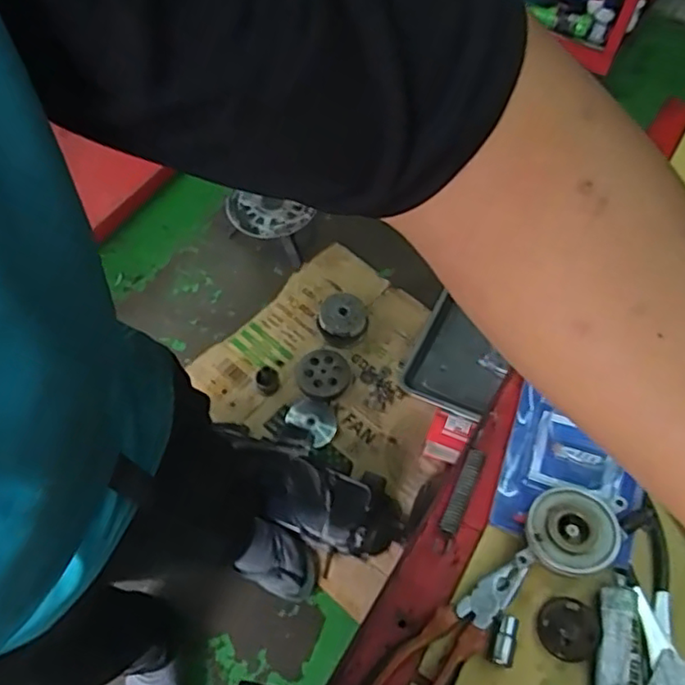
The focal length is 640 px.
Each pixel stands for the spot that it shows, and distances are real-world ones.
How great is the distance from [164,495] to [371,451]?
85.3 cm

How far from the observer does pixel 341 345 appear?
1473 millimetres

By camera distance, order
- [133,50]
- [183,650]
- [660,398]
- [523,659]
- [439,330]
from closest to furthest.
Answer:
[133,50] → [660,398] → [523,659] → [183,650] → [439,330]

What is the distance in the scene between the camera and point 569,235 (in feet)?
0.644

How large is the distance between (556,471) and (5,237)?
1.788ft

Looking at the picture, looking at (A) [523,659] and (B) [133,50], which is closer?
(B) [133,50]

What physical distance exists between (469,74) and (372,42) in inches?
1.19

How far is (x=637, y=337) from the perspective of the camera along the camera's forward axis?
0.644ft

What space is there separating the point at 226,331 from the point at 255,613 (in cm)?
65.2

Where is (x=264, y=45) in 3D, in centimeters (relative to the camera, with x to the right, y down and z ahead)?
(-2.1, -8.0, 17.2)

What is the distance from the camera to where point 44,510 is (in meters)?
0.290

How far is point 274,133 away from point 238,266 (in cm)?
145.6

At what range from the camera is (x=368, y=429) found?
1391 millimetres

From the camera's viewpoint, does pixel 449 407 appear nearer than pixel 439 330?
Yes

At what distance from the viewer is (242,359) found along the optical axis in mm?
1463

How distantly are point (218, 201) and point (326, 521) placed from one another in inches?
36.27

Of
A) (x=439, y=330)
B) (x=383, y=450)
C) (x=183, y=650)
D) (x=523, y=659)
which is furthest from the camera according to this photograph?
(x=439, y=330)

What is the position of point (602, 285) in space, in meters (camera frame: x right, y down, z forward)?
(0.080, -0.018, 0.196)

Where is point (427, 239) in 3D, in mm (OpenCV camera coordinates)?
(31, -37, 231)

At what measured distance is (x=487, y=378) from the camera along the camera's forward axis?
1.457 metres

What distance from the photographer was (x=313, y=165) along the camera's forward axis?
0.664ft

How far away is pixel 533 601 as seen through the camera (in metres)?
0.563

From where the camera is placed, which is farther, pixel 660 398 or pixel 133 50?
pixel 660 398
